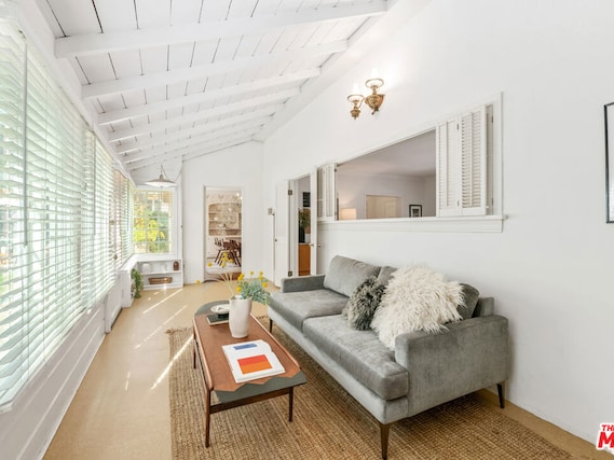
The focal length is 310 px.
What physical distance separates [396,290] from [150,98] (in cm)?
277

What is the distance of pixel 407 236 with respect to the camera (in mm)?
2964

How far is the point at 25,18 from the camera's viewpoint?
138 cm

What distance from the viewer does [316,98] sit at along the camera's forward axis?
448 centimetres

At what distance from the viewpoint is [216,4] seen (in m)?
2.01

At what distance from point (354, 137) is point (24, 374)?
3.43 meters

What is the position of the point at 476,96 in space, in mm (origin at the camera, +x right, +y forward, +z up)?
(1245, 2274, 986)

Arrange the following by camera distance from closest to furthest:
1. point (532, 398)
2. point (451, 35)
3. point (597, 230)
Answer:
point (597, 230), point (532, 398), point (451, 35)

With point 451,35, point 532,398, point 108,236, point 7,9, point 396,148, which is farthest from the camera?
point 396,148

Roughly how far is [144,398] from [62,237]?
4.06 feet

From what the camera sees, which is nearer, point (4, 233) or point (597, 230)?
point (4, 233)

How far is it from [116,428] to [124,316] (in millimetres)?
2539

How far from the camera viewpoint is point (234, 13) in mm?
2165

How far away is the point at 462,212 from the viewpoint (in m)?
2.36

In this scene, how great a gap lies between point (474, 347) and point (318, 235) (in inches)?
112

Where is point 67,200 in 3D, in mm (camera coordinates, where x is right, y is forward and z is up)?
(-1694, 2146, 207)

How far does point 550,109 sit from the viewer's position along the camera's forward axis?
1.86 metres

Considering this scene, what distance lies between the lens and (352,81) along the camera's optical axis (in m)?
3.67

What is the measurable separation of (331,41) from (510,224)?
2.48m

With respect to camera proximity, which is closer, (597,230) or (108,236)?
(597,230)

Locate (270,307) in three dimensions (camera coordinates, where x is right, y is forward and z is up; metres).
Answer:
(-0.41, 3.40, -0.86)

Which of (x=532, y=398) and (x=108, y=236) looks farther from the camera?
(x=108, y=236)

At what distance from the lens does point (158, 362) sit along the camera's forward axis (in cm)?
271
